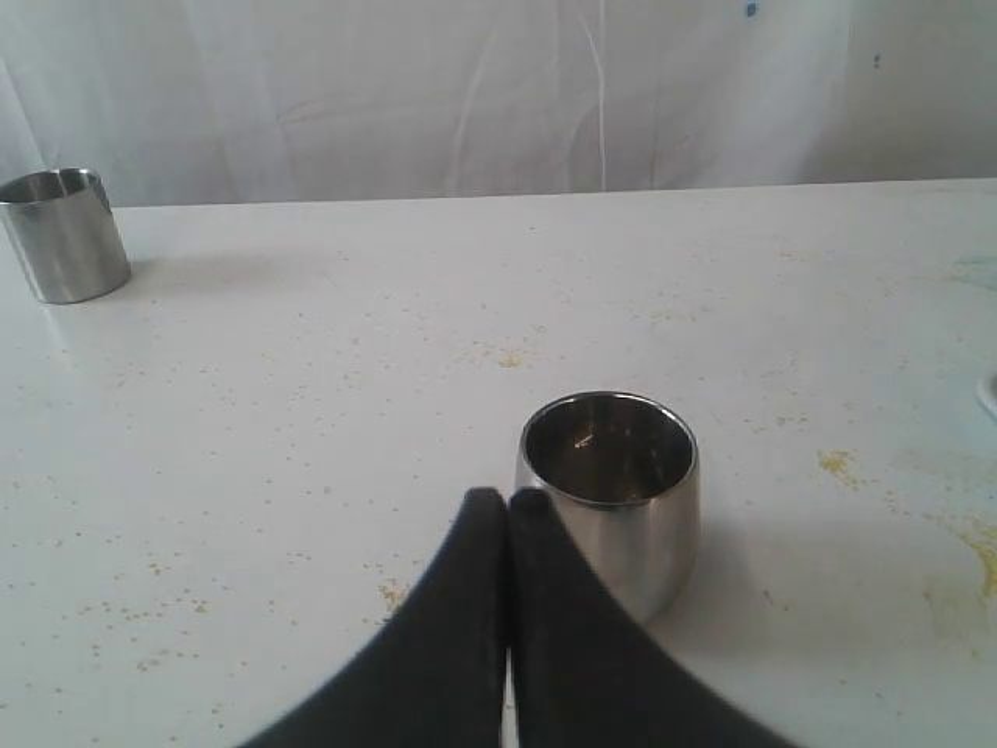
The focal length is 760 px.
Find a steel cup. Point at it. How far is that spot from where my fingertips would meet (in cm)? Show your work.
Where the fingertips would meet: pixel (507, 544), depth ≈ 12.0 cm
Steel cup: pixel (611, 513), depth ≈ 26.9 cm
Forward = object depth - fingertip depth = 26.9 - 12.0 = 14.9 cm
Right of the fingertips ≈ 3.9 cm
Down from the fingertips ≈ 2.9 cm
Total distance = sqrt(forward^2 + right^2 + down^2) = sqrt(14.9^2 + 3.9^2 + 2.9^2) = 15.7 cm
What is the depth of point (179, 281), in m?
0.592
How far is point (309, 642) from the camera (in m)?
0.306
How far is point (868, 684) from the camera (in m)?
0.281
